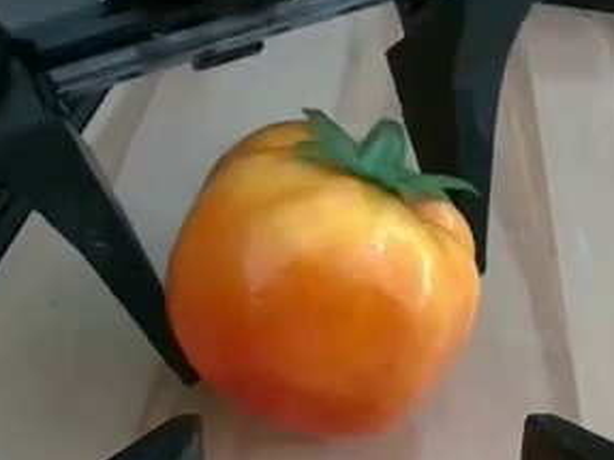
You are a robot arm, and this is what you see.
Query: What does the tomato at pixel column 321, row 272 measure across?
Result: 0.074 m
